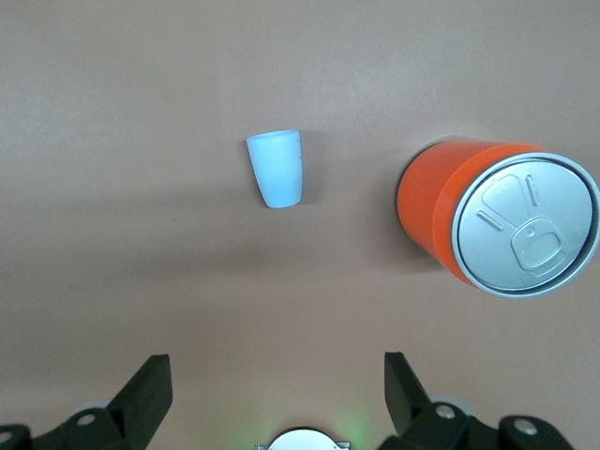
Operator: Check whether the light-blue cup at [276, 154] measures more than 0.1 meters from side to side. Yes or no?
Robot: No
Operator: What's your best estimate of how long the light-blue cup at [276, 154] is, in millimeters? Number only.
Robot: 109
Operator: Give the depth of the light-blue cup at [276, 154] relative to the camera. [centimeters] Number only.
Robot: 50.0
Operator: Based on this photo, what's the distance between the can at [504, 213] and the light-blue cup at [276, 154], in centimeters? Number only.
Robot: 29.1
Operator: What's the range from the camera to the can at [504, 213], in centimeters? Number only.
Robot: 38.9
